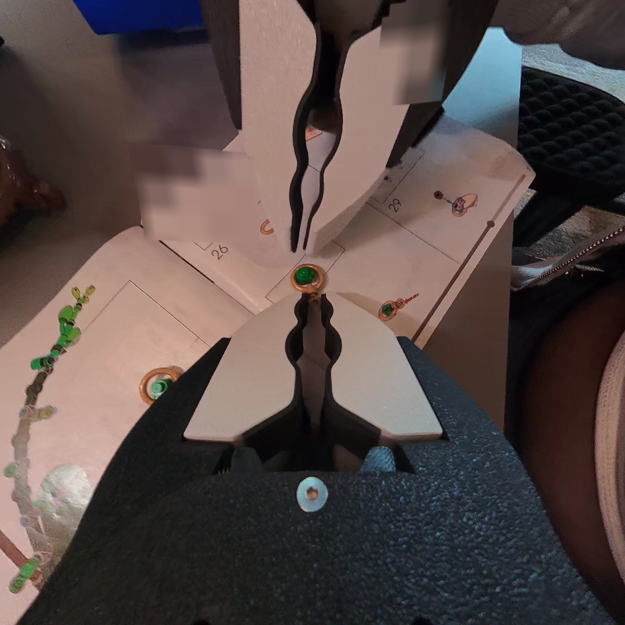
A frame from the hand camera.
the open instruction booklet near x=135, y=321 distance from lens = 14.3 centimeters
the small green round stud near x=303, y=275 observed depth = 14.7 centimeters
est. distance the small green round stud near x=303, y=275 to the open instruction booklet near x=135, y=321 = 9.5 centimeters
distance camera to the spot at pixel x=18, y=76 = 18.4 centimeters
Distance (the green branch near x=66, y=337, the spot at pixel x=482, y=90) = 32.0 centimeters
